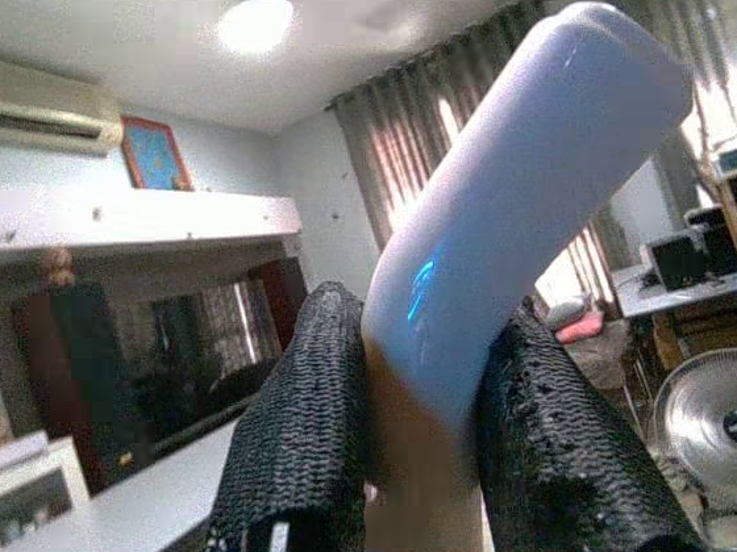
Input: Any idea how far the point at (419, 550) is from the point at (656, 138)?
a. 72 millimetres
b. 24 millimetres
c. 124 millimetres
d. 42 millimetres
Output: a
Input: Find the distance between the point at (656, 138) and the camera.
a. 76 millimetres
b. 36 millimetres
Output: a
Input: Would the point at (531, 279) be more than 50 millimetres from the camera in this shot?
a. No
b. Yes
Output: b
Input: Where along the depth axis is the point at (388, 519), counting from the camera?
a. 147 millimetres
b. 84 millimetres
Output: b
